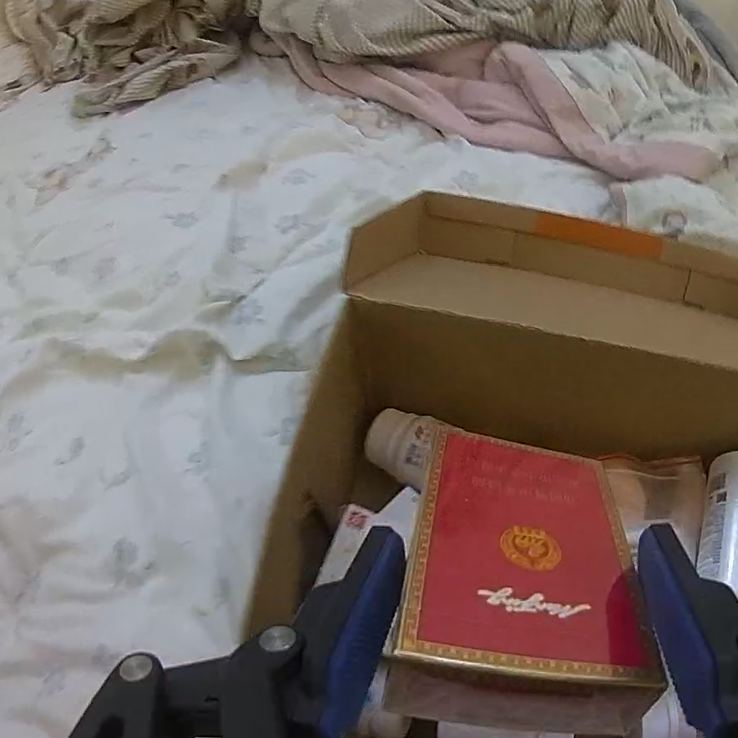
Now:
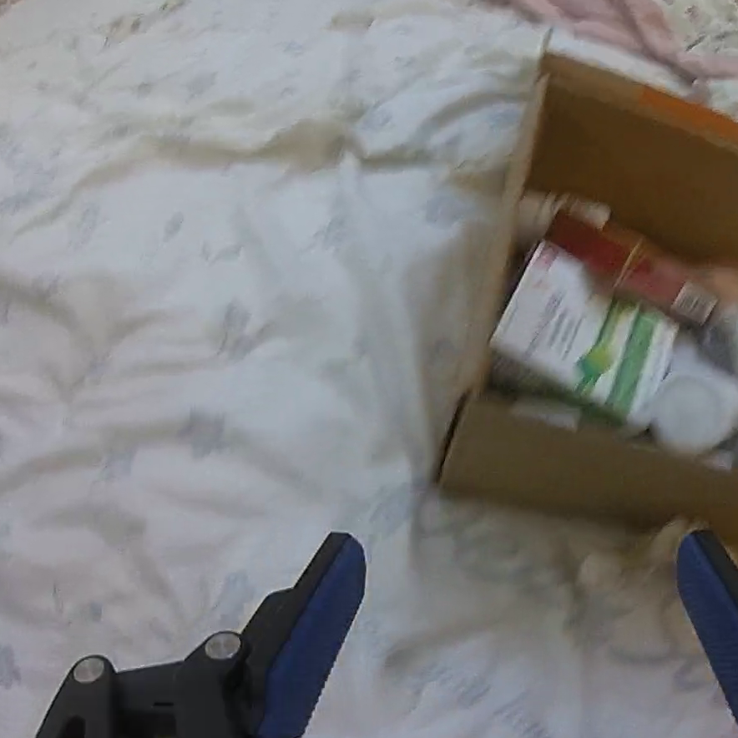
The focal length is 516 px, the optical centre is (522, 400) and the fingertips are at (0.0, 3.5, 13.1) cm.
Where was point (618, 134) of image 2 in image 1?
[445, 344]
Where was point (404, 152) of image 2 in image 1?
[270, 352]
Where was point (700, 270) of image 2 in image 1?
[578, 467]
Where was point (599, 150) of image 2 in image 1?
[433, 356]
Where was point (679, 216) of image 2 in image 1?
[547, 411]
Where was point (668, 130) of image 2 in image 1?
[499, 333]
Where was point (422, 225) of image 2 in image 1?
[276, 450]
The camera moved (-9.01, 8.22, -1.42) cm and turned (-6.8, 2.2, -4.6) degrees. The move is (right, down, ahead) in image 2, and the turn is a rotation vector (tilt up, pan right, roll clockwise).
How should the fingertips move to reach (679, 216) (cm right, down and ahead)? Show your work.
In image 1: (547, 411)
Lens distortion: too large to triangulate
Estimated depth ≈ 28.0 cm
Right of the camera ≈ 9.2 cm
Down from the camera ≈ -10.8 cm
Offset = (right, down, depth) - fingertips = (9.2, -10.8, 28.0) - (0.0, 3.5, 13.1) = (9.2, -14.3, 14.9) cm
Between the fingers? no
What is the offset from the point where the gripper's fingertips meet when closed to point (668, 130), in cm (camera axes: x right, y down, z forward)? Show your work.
In image 1: (499, 333)
Lens distortion: too large to triangulate
Estimated depth ≈ 23.3 cm
Right of the camera ≈ 7.5 cm
Down from the camera ≈ -13.9 cm
Offset = (right, down, depth) - fingertips = (7.5, -13.9, 23.3) - (0.0, 3.5, 13.1) = (7.5, -17.4, 10.2) cm
Between the fingers? no
